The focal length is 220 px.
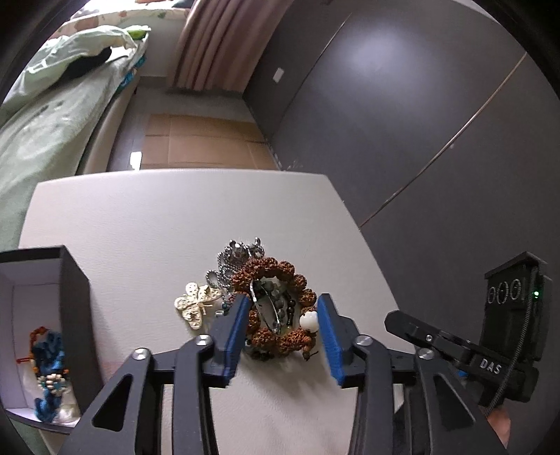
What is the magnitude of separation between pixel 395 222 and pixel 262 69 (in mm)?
1302

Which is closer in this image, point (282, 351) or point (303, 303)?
point (282, 351)

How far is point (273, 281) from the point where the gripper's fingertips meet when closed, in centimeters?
7.1

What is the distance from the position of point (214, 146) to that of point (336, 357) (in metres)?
1.06

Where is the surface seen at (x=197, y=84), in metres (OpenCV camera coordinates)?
(-0.563, -1.055, 1.065)

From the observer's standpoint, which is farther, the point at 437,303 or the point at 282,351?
the point at 437,303

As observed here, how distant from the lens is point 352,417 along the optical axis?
0.502 feet

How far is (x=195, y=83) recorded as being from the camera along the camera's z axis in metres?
1.06

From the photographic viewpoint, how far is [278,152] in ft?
3.45

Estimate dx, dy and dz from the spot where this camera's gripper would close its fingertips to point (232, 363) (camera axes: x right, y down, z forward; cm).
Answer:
(-1.8, 0.9, -6.2)

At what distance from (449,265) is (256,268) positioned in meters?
0.54

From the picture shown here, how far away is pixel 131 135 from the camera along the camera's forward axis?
0.75 m

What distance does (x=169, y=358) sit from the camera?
0.208 feet

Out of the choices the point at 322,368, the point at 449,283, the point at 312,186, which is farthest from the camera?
the point at 449,283

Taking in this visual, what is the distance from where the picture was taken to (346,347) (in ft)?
0.22

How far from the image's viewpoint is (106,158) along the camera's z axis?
1.641ft

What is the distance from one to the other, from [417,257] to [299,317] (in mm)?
501

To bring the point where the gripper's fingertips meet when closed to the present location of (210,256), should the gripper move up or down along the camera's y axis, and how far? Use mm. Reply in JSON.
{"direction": "up", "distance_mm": 23}

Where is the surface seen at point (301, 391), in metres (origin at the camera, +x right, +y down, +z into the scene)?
(0.017, 0.128, 0.155)

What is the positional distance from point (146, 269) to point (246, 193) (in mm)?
143

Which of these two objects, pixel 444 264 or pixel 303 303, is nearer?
pixel 303 303

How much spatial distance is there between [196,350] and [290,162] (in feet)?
3.31

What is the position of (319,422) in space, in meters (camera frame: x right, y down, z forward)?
(0.033, 0.159, 0.141)

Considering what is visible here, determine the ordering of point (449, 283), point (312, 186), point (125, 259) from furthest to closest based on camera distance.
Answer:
point (449, 283), point (312, 186), point (125, 259)

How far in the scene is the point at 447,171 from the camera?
1.377 ft

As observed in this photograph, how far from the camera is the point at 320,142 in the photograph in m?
0.81

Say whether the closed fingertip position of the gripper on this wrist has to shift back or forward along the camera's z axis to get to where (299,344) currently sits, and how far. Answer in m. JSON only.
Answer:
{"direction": "forward", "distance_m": 0.029}
